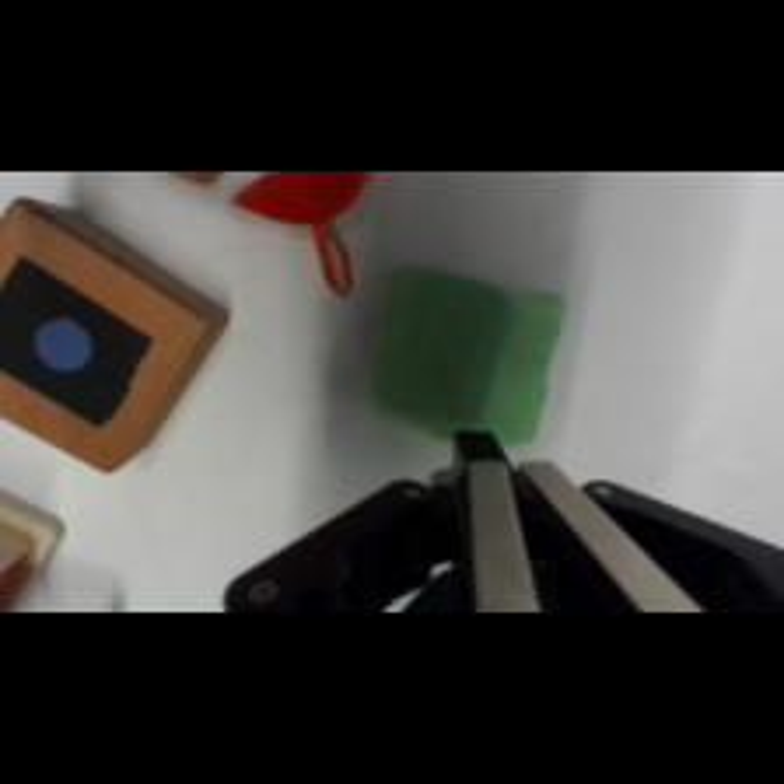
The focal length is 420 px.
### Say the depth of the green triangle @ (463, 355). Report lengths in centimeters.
Roughly 19.5 centimeters from the viewpoint.

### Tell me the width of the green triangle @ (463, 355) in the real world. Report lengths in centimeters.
Around 9.2 centimeters, I'd say.

